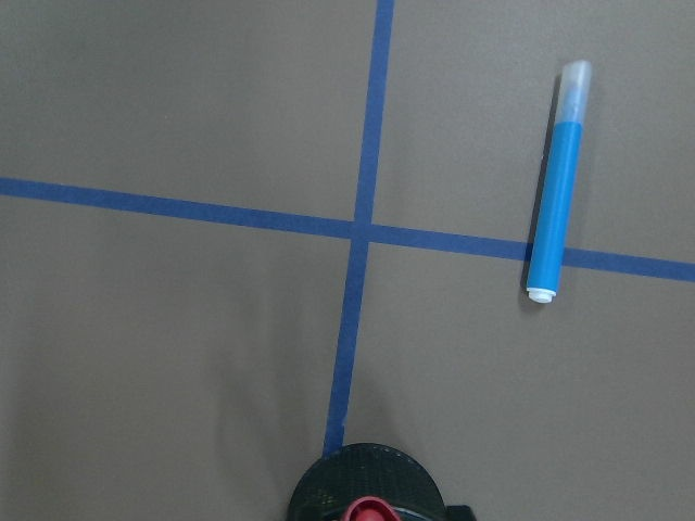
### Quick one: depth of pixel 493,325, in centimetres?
27.3

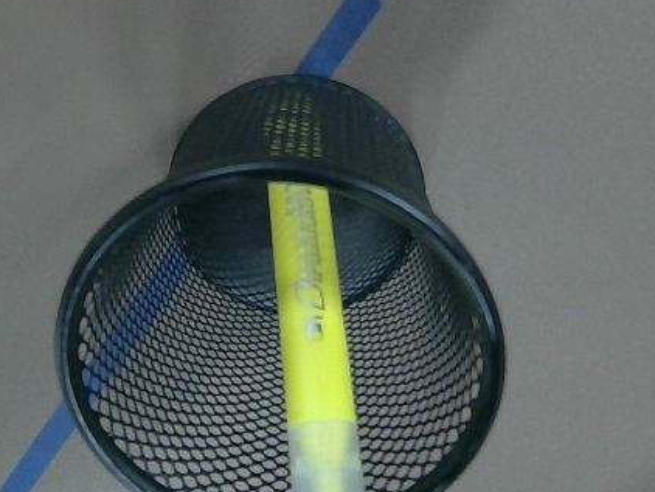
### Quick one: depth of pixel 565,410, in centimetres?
26.6

